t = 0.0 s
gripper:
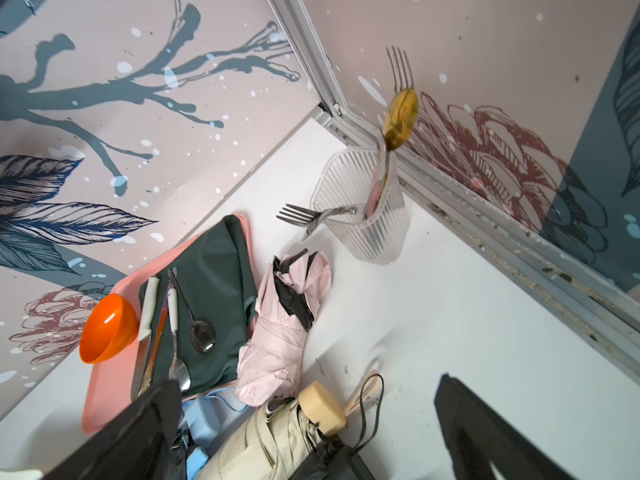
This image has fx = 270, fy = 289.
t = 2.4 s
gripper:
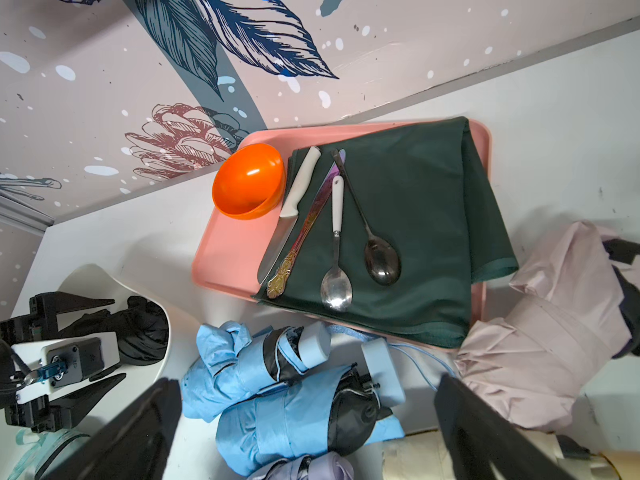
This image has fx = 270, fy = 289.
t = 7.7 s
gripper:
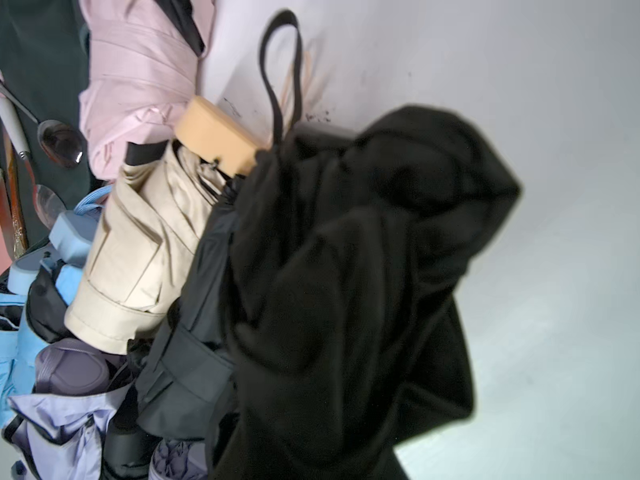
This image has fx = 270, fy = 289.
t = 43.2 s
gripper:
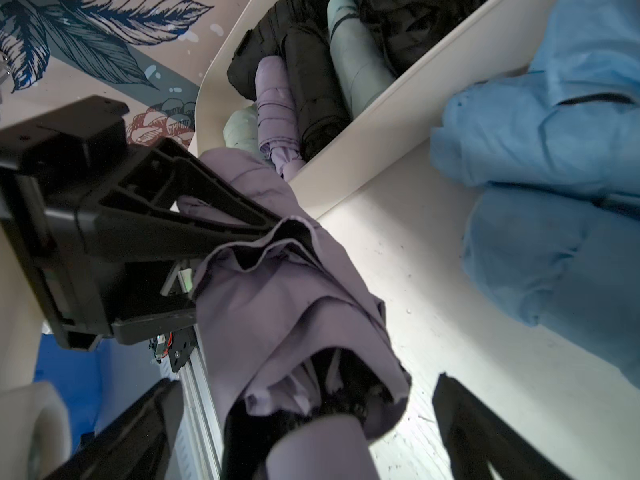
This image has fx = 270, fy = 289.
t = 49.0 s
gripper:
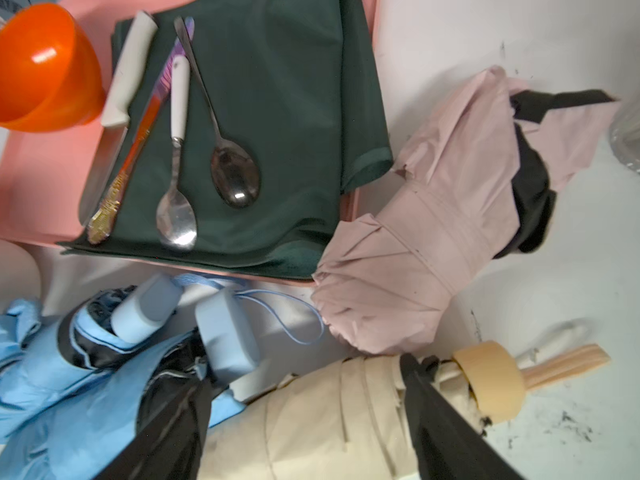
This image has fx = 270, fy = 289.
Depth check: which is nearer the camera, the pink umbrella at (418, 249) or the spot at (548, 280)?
The pink umbrella at (418, 249).
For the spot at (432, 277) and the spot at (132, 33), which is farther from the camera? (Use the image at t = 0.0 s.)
The spot at (132, 33).
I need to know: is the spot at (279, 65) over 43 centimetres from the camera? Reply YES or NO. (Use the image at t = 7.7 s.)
NO.
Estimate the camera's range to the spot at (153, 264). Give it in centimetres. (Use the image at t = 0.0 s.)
About 54.6 centimetres.
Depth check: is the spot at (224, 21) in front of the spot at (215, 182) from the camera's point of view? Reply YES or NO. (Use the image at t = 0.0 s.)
YES.
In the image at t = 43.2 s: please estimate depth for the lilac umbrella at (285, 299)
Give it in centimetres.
About 8.8 centimetres.
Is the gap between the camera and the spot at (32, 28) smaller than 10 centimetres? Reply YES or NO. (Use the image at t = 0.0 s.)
NO.
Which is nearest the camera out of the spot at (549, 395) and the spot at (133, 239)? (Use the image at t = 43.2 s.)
The spot at (133, 239).
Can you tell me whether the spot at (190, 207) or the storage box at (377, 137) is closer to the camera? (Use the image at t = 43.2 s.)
The spot at (190, 207).
